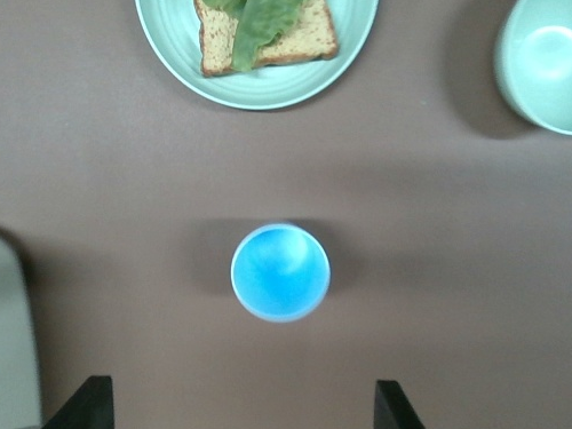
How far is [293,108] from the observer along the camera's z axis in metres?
0.406

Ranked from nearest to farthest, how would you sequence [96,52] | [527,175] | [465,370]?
[96,52] → [527,175] → [465,370]

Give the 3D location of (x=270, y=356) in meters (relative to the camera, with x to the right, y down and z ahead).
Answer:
(-0.016, 0.144, 0.443)

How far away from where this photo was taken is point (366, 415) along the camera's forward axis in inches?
17.97

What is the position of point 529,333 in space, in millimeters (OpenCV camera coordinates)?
(245, 120, 447)

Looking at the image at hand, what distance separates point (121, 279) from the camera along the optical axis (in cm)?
42.6

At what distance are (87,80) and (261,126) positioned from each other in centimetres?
16.1

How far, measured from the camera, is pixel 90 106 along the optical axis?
1.312ft

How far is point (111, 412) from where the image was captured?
0.148 metres

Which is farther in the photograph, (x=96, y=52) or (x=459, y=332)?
(x=459, y=332)

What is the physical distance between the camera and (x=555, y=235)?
1.417 feet

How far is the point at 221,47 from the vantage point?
1.222 ft

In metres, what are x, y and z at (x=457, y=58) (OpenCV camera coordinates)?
(0.152, -0.138, 0.404)

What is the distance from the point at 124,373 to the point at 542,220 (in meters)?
0.441

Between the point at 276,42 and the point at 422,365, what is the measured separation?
1.115 feet

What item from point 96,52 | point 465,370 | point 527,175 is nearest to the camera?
point 96,52

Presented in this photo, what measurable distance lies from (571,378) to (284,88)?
41.2cm

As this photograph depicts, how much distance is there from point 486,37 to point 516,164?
4.62 inches

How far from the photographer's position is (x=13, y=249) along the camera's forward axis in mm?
409

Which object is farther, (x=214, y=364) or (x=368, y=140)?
(x=214, y=364)

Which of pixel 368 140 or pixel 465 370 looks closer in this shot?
pixel 368 140

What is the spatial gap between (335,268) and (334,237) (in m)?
0.031

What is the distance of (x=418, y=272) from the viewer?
43.4 centimetres
